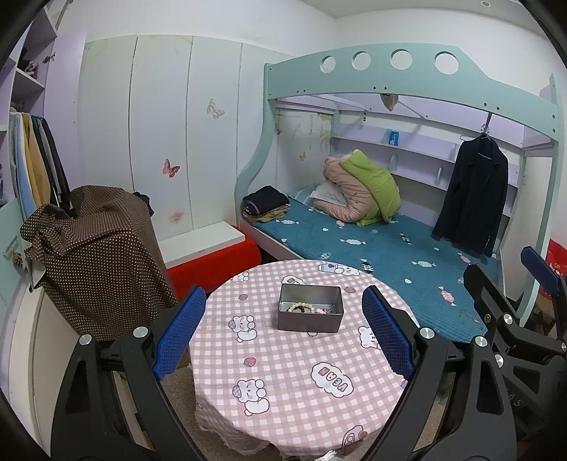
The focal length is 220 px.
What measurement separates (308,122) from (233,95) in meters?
0.796

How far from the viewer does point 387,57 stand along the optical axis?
72.6 centimetres

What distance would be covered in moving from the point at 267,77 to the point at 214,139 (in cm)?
65.6

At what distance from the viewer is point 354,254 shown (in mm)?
1240

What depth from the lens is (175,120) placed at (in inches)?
45.38

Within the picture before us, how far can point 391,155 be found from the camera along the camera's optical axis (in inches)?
68.28

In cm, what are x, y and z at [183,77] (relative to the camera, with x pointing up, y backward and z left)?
(97.8, -104.8, 65.2)

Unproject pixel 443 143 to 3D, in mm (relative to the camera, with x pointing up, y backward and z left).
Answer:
(694, -1321, -1302)

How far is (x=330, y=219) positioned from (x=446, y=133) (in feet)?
4.151

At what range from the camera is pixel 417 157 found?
5.050 ft

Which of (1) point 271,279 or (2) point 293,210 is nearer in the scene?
(1) point 271,279

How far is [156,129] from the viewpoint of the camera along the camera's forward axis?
1093mm

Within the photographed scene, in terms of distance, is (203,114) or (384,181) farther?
(384,181)

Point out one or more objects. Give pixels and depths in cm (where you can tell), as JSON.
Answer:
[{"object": "hanging dark jacket", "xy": [471, 199]}, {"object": "pale bead bracelet", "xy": [301, 307]}, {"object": "red bench", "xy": [213, 262], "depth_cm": 131.8}, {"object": "bunk bed", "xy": [390, 241], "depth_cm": 138.3}, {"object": "round table", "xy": [284, 390], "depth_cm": 32.1}]

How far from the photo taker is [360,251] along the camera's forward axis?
1268 millimetres

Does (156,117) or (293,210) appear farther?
(293,210)

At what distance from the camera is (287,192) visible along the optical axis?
2.015 meters

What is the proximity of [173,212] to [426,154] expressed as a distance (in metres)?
1.984
